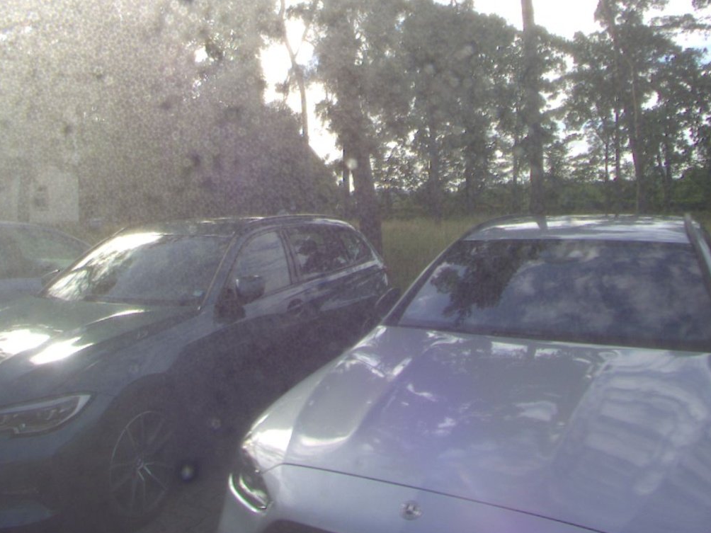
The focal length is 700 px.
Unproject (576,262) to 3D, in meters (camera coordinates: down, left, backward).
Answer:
(-0.02, -1.06, -3.47)

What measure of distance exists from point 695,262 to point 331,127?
6915 mm

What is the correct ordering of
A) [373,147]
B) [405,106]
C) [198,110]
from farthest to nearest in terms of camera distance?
1. [198,110]
2. [405,106]
3. [373,147]

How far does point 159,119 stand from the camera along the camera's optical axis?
23.9m

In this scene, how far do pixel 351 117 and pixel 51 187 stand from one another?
187 feet

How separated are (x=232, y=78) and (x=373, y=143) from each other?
12.4 meters

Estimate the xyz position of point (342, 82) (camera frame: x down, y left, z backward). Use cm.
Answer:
(-237, 19, -918)

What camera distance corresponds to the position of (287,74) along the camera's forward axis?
9.48m

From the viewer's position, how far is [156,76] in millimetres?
8614

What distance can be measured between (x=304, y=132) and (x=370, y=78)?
1.29m

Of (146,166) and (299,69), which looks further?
(146,166)

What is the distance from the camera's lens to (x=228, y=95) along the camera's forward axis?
23.1 m

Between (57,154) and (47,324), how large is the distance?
1270 inches

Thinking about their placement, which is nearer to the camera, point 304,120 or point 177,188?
point 304,120

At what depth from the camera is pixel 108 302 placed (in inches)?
170

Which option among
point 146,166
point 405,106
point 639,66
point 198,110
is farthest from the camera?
point 639,66

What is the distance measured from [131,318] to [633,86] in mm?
48522

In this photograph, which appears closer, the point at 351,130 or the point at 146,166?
the point at 351,130

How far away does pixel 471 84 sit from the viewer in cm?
1210

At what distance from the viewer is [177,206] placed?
24046 mm

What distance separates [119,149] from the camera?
2384cm

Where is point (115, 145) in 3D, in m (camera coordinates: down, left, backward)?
(-4.15, 8.57, -23.91)

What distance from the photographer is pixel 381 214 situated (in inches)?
569
